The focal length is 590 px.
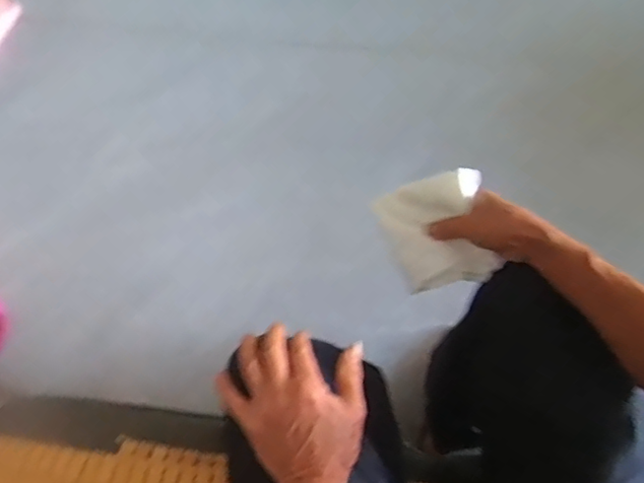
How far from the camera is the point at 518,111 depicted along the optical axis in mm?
1322

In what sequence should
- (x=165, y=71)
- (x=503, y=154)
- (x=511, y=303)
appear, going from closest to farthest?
(x=511, y=303)
(x=165, y=71)
(x=503, y=154)

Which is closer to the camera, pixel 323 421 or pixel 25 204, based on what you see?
pixel 323 421

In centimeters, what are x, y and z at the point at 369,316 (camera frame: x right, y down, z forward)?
(8.6, 13.6, 108.0)

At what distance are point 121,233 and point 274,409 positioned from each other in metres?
0.645

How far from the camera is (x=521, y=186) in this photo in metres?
1.510

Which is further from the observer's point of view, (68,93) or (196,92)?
(196,92)

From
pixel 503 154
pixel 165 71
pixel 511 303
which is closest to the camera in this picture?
pixel 511 303

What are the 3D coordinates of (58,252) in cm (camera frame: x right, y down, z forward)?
(-46.6, 1.9, 105.1)

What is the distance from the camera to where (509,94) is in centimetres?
128.4

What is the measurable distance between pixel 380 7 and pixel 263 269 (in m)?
0.656

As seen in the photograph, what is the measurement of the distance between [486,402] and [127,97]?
2.745 ft

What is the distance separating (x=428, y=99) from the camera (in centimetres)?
139.8

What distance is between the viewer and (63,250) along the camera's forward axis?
1.050 meters

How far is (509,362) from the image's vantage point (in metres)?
0.691

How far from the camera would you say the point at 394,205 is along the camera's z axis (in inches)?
27.36

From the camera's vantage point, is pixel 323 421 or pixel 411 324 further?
pixel 411 324

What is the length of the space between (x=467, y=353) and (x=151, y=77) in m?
0.801

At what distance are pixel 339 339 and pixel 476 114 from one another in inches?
25.97

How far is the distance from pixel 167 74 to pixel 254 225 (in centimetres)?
34.9

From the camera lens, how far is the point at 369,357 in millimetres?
1059

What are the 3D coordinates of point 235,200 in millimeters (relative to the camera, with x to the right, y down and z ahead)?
(-165, -78, 1129)

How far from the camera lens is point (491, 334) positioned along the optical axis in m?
0.706
